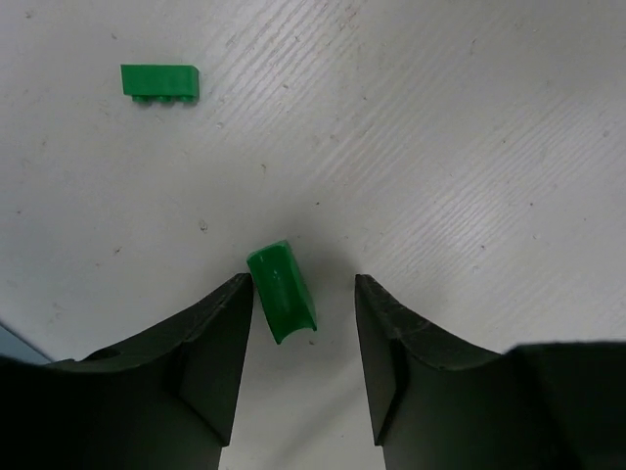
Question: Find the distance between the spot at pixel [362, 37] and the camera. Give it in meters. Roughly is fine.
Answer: 0.13

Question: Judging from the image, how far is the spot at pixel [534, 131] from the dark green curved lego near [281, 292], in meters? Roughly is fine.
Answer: 0.11

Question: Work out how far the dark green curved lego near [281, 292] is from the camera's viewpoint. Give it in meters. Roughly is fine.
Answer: 0.14

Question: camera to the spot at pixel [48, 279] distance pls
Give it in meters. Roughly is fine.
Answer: 0.15

